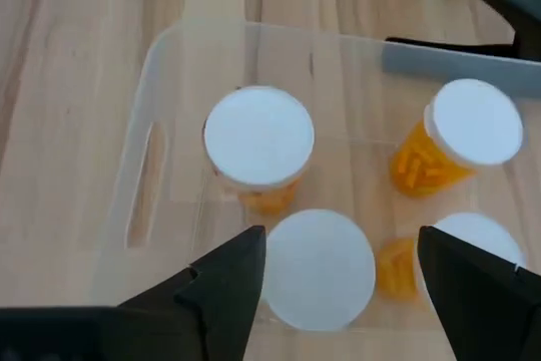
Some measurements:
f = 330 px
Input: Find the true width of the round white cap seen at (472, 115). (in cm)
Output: 4.5
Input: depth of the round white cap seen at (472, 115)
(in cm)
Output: 15.3
